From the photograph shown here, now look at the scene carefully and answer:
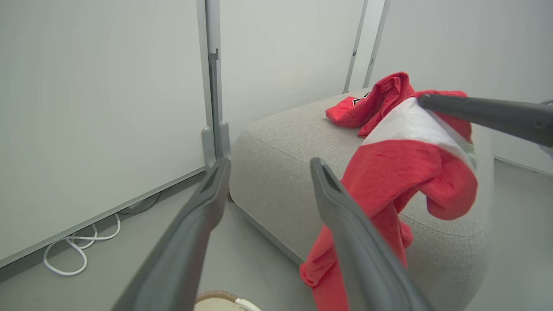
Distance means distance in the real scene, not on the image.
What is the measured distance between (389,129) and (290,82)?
0.919 meters

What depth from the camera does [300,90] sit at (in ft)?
3.670

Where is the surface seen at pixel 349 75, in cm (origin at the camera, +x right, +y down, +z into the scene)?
(50.9, -51.3, 147.1)

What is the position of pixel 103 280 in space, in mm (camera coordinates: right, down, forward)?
(-435, 331, 506)

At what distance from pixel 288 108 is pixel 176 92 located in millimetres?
595

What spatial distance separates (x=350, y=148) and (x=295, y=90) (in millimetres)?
720

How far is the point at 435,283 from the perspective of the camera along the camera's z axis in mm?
288

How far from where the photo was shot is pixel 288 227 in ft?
1.532

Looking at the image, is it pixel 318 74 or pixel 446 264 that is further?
pixel 318 74

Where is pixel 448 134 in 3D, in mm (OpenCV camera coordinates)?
(122, -10, 147)

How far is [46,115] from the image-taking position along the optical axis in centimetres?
42.7

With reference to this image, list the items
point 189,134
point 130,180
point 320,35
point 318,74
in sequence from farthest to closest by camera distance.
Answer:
point 318,74 > point 320,35 > point 189,134 > point 130,180

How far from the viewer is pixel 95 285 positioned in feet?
1.613

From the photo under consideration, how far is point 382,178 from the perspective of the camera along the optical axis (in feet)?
0.520

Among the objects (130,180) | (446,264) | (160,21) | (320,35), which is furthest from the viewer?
(320,35)

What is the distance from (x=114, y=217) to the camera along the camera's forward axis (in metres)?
0.671

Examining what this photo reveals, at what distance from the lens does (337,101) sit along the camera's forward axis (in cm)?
73.3

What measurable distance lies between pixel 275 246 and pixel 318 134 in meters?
0.370

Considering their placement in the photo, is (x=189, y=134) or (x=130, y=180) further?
(x=189, y=134)

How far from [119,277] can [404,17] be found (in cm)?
165.1

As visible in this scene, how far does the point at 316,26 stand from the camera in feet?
3.289

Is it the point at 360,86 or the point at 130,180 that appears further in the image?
the point at 360,86

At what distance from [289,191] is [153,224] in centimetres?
50.6
